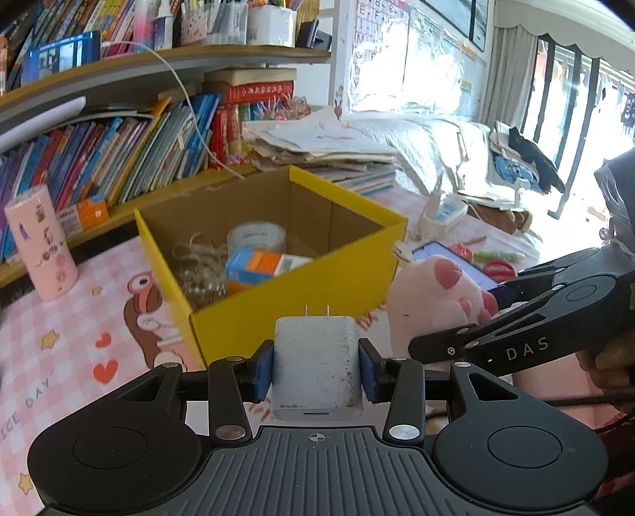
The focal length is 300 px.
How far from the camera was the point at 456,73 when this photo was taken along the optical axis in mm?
1803

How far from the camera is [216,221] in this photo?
0.383 meters

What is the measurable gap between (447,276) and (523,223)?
1.453m

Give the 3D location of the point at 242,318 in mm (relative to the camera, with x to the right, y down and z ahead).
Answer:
(-56, 32, 209)

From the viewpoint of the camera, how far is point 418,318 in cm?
18.2

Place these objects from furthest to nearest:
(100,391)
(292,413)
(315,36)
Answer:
(315,36) > (100,391) > (292,413)

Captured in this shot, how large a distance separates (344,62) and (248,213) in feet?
1.772

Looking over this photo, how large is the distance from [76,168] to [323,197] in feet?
1.507

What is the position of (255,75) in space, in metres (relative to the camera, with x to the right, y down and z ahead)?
(-0.149, -0.468, 0.575)

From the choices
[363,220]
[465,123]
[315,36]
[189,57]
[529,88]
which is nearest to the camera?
[363,220]

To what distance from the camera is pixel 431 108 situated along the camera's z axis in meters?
1.743

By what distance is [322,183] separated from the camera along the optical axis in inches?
14.97

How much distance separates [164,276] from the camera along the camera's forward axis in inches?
8.47

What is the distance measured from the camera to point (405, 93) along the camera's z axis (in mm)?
1428

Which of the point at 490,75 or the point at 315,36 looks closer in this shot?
the point at 315,36

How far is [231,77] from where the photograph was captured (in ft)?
1.767

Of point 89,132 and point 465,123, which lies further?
point 465,123

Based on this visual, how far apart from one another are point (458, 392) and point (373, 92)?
1497 mm

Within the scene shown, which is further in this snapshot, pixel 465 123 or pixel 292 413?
pixel 465 123

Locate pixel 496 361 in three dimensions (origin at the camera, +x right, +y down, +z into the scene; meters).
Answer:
(0.079, 0.039, 0.111)

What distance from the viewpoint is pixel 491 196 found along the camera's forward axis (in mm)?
1413

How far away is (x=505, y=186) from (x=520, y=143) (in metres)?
0.817

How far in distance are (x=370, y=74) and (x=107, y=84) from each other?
114.8 cm
